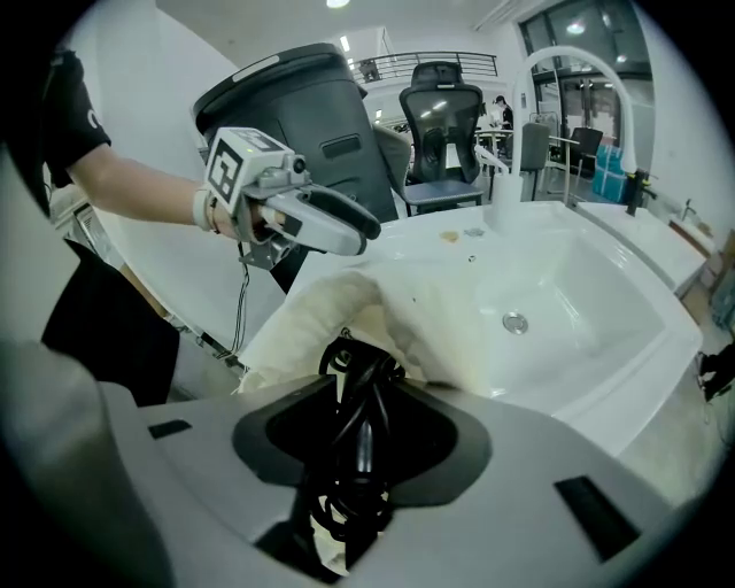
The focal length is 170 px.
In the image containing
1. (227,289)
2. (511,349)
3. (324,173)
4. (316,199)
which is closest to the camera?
(316,199)

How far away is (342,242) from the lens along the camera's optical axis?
16.2 cm

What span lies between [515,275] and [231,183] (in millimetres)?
518

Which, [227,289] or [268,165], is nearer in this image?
[268,165]

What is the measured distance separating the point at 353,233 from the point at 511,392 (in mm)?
371

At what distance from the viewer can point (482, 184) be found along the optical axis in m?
1.582

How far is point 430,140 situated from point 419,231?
99.0 cm

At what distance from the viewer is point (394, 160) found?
0.584 meters

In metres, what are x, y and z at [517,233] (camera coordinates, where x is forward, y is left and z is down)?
(0.280, -0.309, -0.120)

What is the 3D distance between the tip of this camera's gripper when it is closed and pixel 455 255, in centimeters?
30.7

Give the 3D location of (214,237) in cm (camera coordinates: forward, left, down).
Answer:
(36.6, 41.1, -14.8)

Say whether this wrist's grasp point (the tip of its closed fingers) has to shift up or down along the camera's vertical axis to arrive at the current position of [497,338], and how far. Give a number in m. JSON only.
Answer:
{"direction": "down", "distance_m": 0.046}

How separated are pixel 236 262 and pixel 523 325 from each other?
0.760 m

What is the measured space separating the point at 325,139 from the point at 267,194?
17.38 inches

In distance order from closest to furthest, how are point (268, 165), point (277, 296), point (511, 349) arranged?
1. point (268, 165)
2. point (511, 349)
3. point (277, 296)

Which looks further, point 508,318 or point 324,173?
point 324,173

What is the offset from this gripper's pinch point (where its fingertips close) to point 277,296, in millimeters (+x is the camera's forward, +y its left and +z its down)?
(500, 328, -35)

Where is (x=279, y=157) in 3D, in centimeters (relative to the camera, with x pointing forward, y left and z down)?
(14.4, 9.2, -14.1)

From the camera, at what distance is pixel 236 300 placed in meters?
0.425

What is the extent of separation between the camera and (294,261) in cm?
61.9

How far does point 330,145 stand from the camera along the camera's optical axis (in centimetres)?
41.4

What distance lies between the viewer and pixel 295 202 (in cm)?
14.9

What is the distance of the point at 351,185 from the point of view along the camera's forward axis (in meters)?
0.502

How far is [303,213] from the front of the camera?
0.481 ft

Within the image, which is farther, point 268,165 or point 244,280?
point 244,280

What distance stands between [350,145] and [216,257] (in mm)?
499

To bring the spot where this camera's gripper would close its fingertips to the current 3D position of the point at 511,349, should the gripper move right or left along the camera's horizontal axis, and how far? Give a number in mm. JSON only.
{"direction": "right", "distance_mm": 303}
